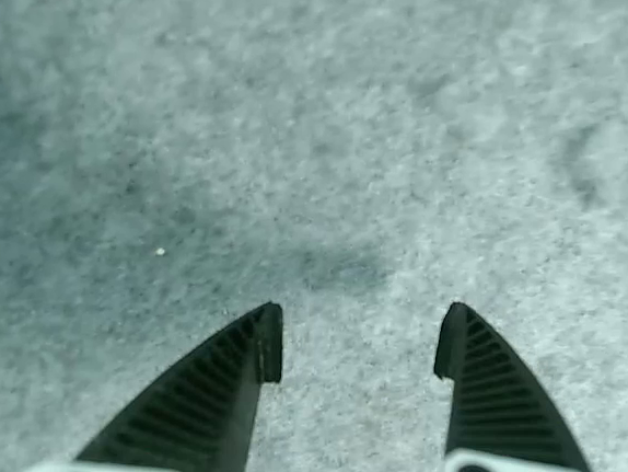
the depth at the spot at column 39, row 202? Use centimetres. Approximately 13 cm.
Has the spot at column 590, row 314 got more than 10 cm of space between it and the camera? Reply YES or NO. YES.
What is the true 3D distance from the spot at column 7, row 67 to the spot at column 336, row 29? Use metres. Approximately 0.08 m.
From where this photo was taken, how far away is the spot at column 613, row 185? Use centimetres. Approximately 14 cm.
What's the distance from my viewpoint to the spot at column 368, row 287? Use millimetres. Approximately 141 mm.
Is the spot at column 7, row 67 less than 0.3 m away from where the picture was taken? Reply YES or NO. YES.
